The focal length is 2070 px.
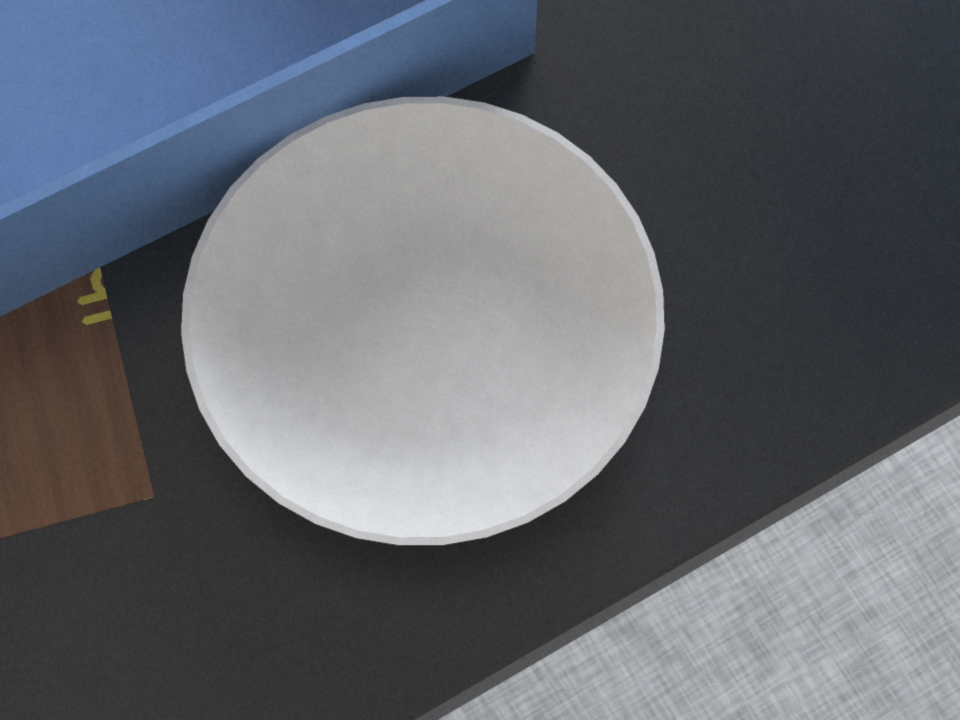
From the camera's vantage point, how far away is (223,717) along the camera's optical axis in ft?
2.557

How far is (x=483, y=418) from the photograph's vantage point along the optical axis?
81.6 cm

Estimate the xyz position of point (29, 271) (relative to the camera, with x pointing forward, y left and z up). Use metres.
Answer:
(0.816, 0.177, 0.035)

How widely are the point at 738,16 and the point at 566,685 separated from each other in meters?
0.908

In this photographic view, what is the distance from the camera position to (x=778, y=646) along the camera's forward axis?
1.701 metres

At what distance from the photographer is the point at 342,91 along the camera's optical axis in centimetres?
81.9

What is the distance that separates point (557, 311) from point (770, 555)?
94.0 cm

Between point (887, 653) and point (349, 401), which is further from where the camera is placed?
point (887, 653)

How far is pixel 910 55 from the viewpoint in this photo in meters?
0.875

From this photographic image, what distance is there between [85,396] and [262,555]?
98mm

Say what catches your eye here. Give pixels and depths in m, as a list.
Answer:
- bowl (422,320): 0.830 m

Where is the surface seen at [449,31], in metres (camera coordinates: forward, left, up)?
(0.821, 0.012, 0.130)

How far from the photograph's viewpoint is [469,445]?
31.96 inches

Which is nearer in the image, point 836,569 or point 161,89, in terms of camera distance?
point 161,89

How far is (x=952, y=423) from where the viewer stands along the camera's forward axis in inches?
69.56

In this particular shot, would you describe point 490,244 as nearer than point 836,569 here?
Yes

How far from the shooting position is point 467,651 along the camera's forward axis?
2.583ft

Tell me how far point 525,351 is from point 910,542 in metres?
0.980
